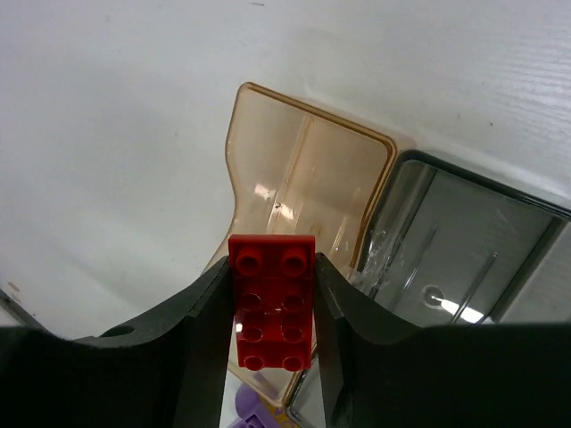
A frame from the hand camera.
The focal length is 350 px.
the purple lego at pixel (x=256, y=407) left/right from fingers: Left 0.7 in.
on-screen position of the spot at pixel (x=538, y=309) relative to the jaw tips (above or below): Below.
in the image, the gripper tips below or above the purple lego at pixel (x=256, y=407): Above.
